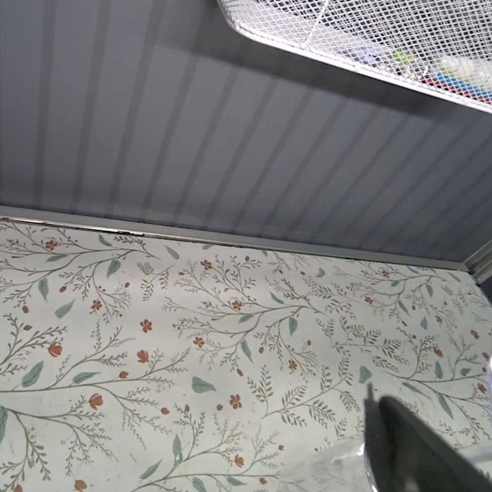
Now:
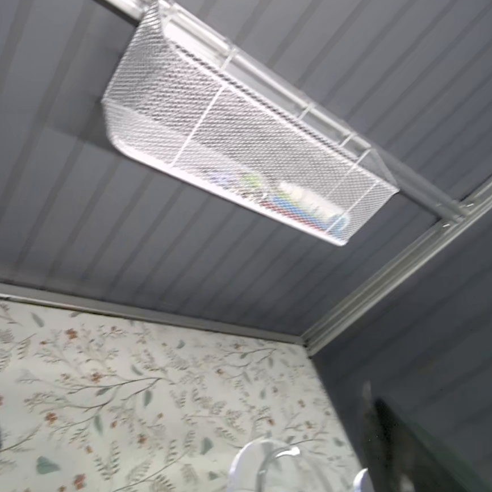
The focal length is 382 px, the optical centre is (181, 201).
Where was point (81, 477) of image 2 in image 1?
[236, 397]
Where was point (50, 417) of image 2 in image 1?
[198, 341]
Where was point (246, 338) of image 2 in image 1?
[395, 266]
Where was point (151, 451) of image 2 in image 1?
[305, 377]
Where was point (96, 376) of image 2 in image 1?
[237, 304]
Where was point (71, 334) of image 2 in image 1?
[206, 265]
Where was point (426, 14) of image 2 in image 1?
out of view
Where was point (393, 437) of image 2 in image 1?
on the gripper
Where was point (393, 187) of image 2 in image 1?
out of view
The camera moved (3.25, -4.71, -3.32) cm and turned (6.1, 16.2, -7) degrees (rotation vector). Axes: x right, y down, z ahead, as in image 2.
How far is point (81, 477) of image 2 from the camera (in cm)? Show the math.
Same point in image 1: (236, 397)
Lens distortion: small, but non-square pixels can throw off triangulation
Depth by eye ≈ 48.3 cm
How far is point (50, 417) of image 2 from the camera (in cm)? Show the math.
Same point in image 1: (198, 341)
Lens distortion: small, but non-square pixels can throw off triangulation
Depth by eye ≈ 51.2 cm
